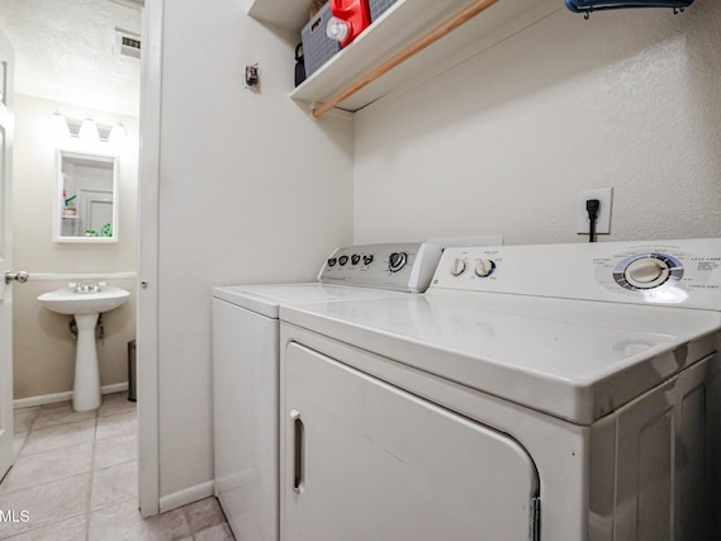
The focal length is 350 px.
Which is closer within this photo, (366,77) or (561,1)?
(561,1)

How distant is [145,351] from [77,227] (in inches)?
70.8

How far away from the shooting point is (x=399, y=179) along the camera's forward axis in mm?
1635

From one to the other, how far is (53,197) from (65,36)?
1115 millimetres

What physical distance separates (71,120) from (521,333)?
3.31m

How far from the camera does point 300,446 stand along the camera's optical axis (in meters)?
0.83

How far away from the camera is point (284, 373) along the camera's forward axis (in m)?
0.88

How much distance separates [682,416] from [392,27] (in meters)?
1.29

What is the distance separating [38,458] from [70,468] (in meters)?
0.24

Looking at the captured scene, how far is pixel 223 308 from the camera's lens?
1.31m

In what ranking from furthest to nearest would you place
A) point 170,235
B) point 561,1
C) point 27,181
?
point 27,181 → point 170,235 → point 561,1

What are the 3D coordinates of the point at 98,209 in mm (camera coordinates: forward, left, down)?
(2563, 1992, -461)

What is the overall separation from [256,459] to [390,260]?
31.4 inches

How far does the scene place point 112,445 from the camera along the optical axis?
1.86m

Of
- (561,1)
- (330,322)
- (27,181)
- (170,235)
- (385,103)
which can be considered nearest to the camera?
(330,322)

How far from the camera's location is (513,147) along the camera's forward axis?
1.20 m

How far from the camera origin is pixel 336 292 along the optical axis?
4.13 ft

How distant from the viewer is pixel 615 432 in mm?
388

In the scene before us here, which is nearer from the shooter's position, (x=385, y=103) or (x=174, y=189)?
(x=174, y=189)

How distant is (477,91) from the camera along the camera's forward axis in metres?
1.31

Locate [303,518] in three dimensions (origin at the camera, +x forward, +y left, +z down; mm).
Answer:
(797, 132, 568)

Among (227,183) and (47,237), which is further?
(47,237)

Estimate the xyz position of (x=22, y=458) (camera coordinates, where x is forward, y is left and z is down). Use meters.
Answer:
(1.69, 1.71, 0.95)
